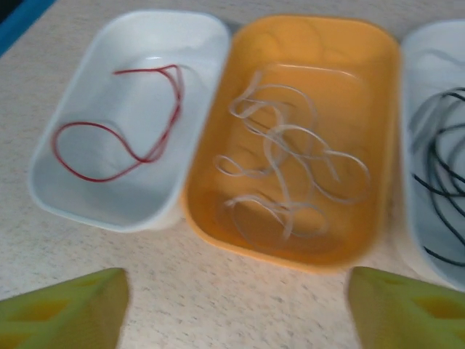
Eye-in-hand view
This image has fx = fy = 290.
Tool frame: the orange plastic tray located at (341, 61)'s up/down offset from the tool axis?
For the arm to point straight at the orange plastic tray, its up/down shift in the gripper's own frame is 0.049 m up.

Tell me the distance between the camera and the orange plastic tray.
From where the picture was taken, the orange plastic tray is about 0.314 m away.

How far must I translate sideways so my jaws align with the orange plastic tray?
With respect to the gripper tips, the lateral displacement of the orange plastic tray is 0.118 m to the right.

